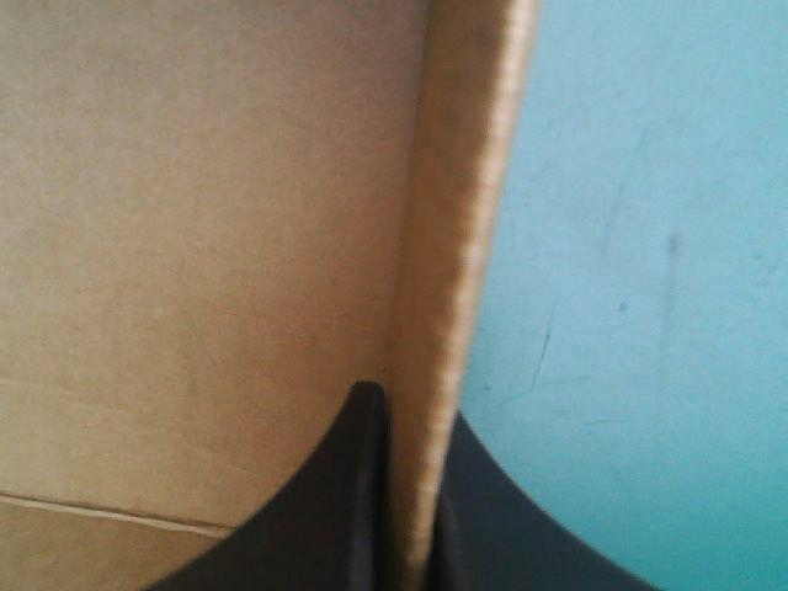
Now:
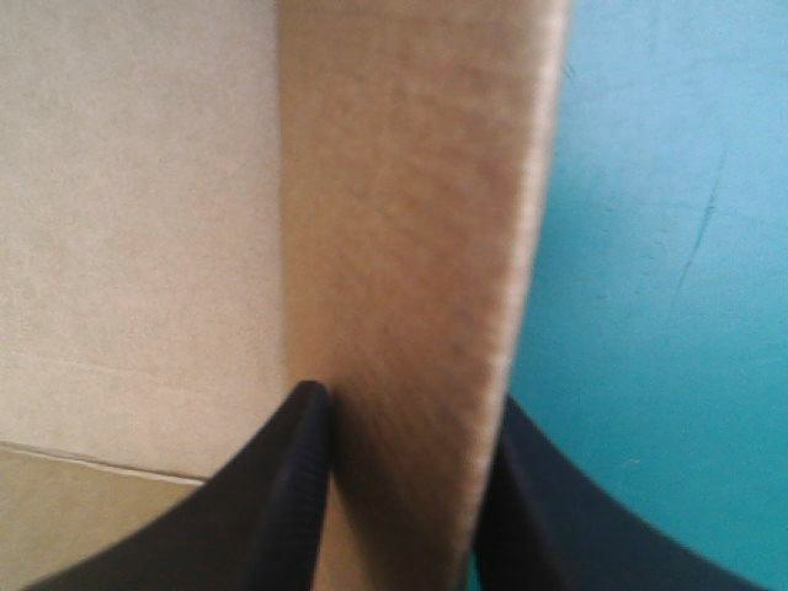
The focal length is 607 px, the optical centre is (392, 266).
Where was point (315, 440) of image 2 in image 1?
on the gripper
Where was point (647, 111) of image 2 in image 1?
[513, 278]
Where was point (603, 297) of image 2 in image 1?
[491, 386]
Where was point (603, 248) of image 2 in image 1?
[491, 355]
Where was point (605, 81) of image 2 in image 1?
[490, 260]
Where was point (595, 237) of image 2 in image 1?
[486, 348]
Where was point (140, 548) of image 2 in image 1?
on the gripper
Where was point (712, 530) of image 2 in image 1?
hidden
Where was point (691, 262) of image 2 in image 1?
[540, 367]
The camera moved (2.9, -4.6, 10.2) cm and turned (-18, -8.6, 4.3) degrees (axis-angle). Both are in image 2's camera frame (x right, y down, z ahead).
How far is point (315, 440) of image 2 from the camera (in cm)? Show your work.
Same point in image 1: it moves with the camera, so can't triangulate
Depth ≈ 10.1 cm
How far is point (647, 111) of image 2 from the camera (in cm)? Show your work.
Same point in image 1: (513, 278)
Lens distortion: small
Corrected for the turn = (513, 278) rotated by (18, 8.6, -4.3) degrees = (614, 64)
Parallax in y = 64 - 111 = -47 px
Pixels from centre = 64 - 266 = -202 px
Depth = (focal length × move down - pixels from centre × move ahead) / parallax = (607 × (-4.6) - (-202) × 10.2) / (-47) = (-2792.2 - (-2060.4)) / (-47) = -731.8 / (-47) = 15.6 cm
